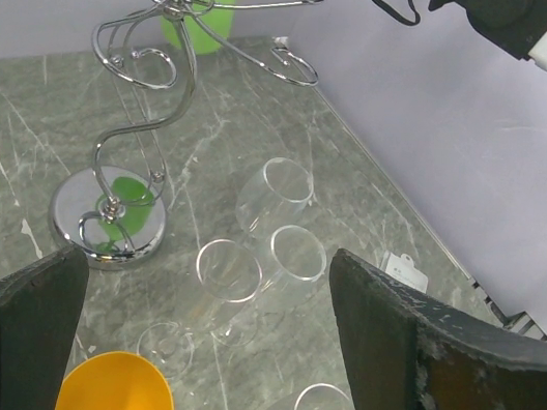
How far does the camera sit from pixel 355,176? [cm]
80.9 centimetres
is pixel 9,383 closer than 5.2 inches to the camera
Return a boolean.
true
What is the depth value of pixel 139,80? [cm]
71.3 centimetres
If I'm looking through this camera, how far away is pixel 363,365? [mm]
116 millimetres
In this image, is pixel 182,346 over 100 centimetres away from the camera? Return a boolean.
false
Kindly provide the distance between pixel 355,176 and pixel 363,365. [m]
0.709 metres
